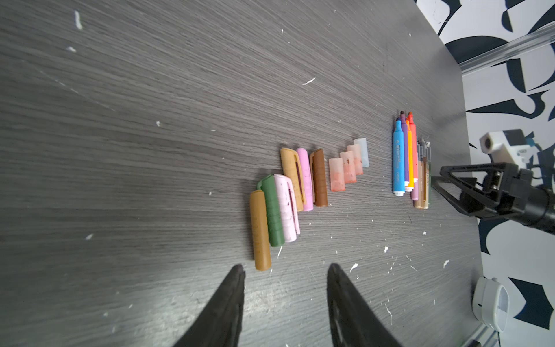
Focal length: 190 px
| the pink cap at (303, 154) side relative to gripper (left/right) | right |
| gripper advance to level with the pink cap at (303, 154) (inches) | 4.6 |
